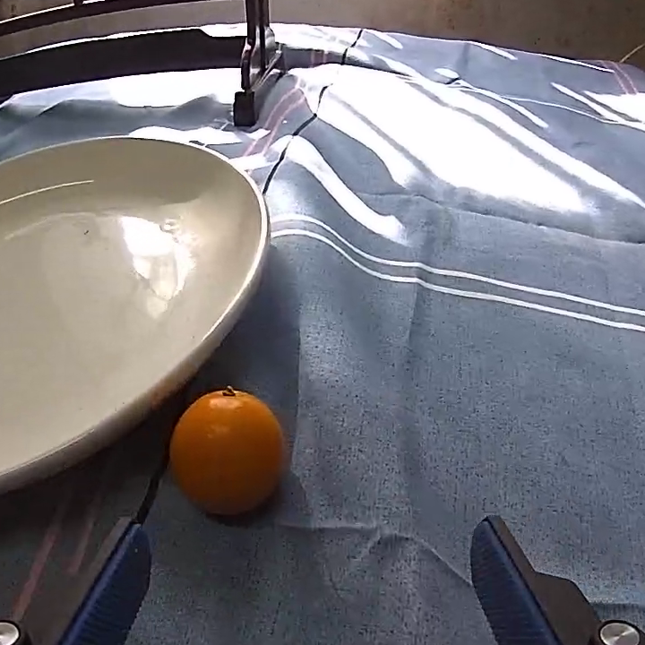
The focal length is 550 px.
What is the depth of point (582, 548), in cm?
16.4
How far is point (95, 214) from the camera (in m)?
0.29
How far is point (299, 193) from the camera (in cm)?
29.6
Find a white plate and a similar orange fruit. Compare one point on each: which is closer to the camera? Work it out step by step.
White plate: pixel (67, 285), depth: about 25.5 cm
Similar orange fruit: pixel (227, 442), depth: about 15.9 cm
Compare the depths: 15.9 < 25.5
Closer: similar orange fruit
